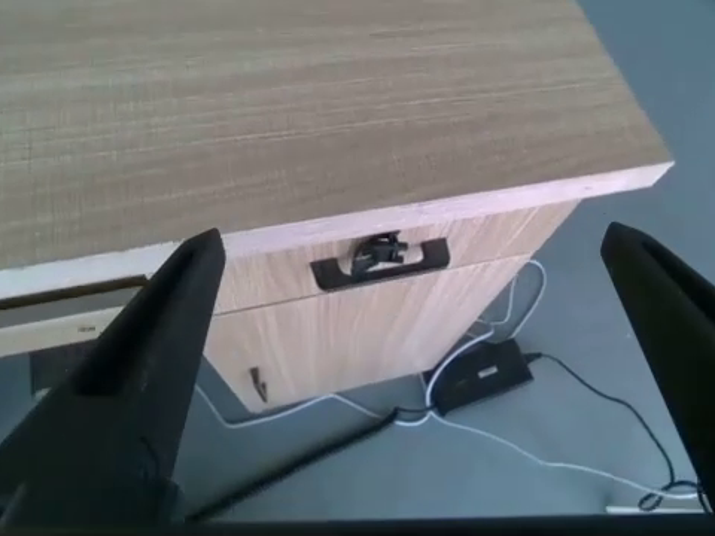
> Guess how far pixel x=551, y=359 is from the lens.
Somewhere near 42.0 inches.
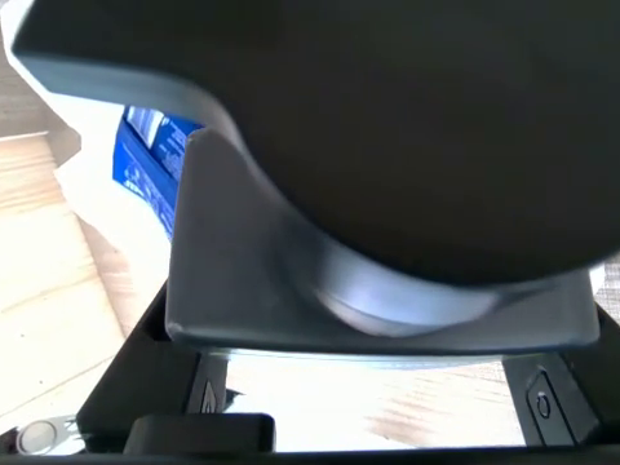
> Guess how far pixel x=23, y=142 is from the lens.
Somewhere near 21.5 inches.
